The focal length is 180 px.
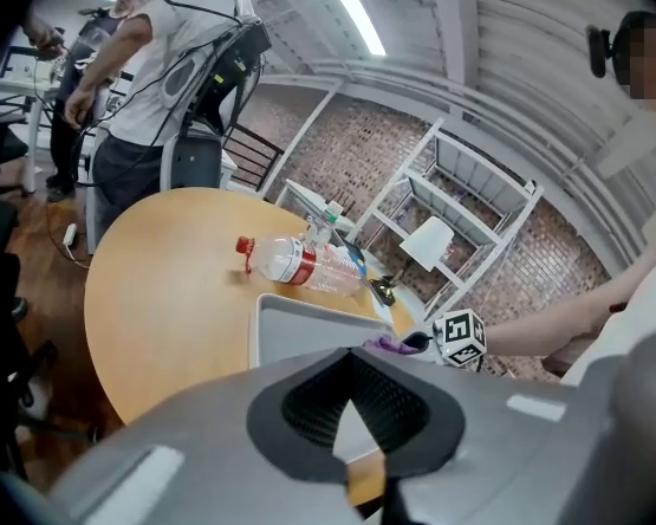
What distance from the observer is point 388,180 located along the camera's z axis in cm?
192.3

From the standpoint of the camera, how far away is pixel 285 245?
358mm

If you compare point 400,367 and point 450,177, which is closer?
point 400,367

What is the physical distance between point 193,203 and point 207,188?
0.528 ft

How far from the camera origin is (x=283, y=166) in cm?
281.3

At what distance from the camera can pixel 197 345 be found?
0.192m

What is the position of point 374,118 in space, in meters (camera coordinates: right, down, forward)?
(0.590, -1.968, 1.995)

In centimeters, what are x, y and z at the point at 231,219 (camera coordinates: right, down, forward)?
(-28.3, -12.5, 48.5)

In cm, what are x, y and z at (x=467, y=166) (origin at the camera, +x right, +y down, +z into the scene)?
(116.0, -82.6, 113.9)

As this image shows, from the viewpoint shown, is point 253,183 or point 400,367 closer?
point 400,367

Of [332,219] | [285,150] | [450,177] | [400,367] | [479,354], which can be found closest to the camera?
[400,367]

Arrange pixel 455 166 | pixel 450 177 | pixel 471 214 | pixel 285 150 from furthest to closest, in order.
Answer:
pixel 285 150
pixel 450 177
pixel 455 166
pixel 471 214

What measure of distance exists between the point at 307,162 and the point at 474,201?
7.588 feet

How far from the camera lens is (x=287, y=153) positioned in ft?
8.779

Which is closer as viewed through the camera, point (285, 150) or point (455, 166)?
point (455, 166)

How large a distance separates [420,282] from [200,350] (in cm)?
194.0

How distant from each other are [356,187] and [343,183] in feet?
0.669

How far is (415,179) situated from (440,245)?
2.937 feet

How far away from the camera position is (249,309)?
0.295 metres

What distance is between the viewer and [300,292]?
42.0cm

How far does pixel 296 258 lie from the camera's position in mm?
362

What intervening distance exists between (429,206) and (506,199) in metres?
0.738

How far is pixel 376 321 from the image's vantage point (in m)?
0.456
